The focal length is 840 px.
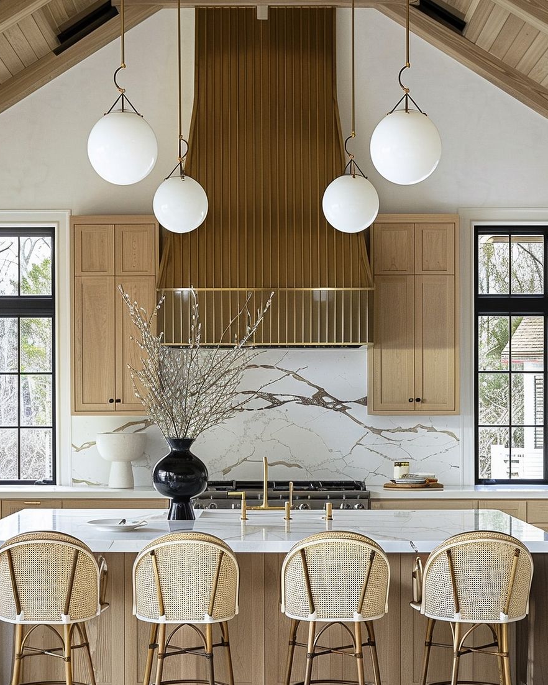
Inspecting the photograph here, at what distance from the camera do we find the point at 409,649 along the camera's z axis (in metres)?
3.66

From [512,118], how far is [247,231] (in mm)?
2115

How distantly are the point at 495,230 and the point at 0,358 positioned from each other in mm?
3719

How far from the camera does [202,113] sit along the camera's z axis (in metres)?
5.60

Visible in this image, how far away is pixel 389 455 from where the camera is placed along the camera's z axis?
5.95 meters

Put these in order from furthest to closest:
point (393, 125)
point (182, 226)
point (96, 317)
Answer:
point (96, 317) → point (182, 226) → point (393, 125)

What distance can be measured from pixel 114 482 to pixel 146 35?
315 centimetres

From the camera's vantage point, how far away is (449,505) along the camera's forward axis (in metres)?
5.43

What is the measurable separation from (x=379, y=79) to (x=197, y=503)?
323cm

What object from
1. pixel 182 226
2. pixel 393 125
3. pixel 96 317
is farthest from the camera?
pixel 96 317

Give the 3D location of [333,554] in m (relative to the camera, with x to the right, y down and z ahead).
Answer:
(0.23, 0.82, 3.19)

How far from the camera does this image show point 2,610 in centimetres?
321

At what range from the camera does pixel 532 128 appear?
5985 millimetres

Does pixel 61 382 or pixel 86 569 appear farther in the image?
pixel 61 382

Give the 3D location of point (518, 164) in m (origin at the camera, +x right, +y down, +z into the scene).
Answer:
(1.74, -1.26, 5.99)

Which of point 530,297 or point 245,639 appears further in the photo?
point 530,297

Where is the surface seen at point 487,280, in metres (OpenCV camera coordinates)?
(1.56, -0.45, 6.13)

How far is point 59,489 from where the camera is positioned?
5618mm

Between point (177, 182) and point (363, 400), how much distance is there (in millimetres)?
2798

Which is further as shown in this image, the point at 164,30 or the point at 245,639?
the point at 164,30

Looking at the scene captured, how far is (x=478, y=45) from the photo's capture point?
225 inches

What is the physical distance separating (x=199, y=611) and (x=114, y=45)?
14.1 feet

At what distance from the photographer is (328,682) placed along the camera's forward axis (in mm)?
3528
